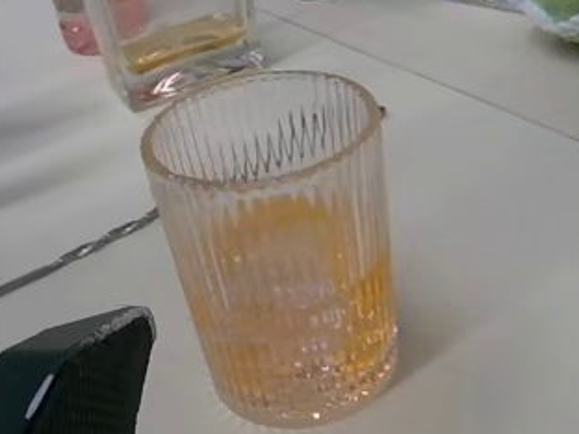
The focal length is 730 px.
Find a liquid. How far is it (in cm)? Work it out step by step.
Pixel: (297, 327)
Opposite edges: (194, 321), (392, 300)
Size in the image = √((392 − 194)² + (321 − 300)²) = 199 px
Real size ≈ 6.1 cm
Distance from the camera = focal length × real size / size in the image = 730 × 6.1 / 199 = 22.4 cm
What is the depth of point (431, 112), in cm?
38.8
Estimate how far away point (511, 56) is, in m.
0.434
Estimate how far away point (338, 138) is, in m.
0.226
